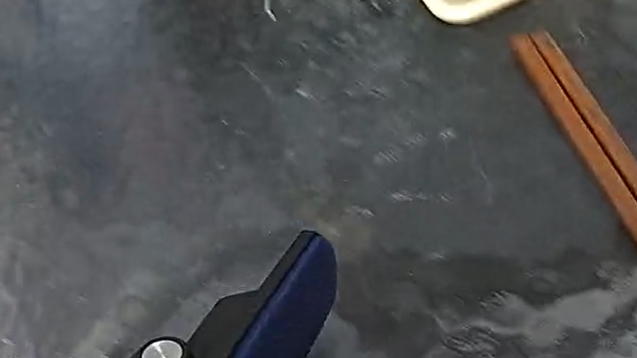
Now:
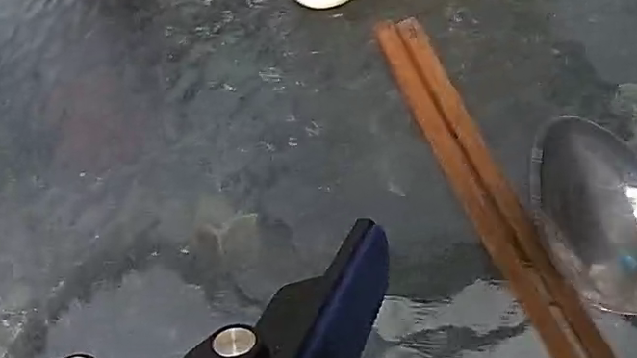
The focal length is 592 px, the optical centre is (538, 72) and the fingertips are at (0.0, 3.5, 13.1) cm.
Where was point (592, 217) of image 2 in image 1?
out of view
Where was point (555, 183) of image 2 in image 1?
out of view
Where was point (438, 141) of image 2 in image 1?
[577, 140]
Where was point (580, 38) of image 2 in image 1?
out of view
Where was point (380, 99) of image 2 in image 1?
[521, 103]
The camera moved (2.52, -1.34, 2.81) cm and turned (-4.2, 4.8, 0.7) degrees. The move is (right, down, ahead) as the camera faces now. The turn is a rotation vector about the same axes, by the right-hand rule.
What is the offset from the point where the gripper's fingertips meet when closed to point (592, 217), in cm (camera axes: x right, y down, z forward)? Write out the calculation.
In image 1: out of view, so can't triangulate
Estimated depth ≈ 14.4 cm
Right of the camera = (x - centre x) × depth / focal length = (592 - 538) × 14.4 / 592 = 1.3 cm
Down from the camera = (y - centre y) × depth / focal length = (217 - 72) × 14.4 / 592 = 3.5 cm
Offset = (right, down, depth) - fingertips = (1.3, 3.5, 14.4) - (0.0, 3.5, 13.1) = (1.3, 0.0, 1.3) cm
Would the fingertips close on that exact spot? maybe
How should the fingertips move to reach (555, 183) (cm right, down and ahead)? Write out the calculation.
In image 1: out of view, so can't triangulate
Estimated depth ≈ 15.2 cm
Right of the camera = (x - centre x) × depth / focal length = (555 - 538) × 15.2 / 592 = 0.4 cm
Down from the camera = (y - centre y) × depth / focal length = (183 - 72) × 15.2 / 592 = 2.8 cm
Offset = (right, down, depth) - fingertips = (0.4, 2.8, 15.2) - (0.0, 3.5, 13.1) = (0.4, -0.7, 2.1) cm
Would the fingertips close on that exact spot? no
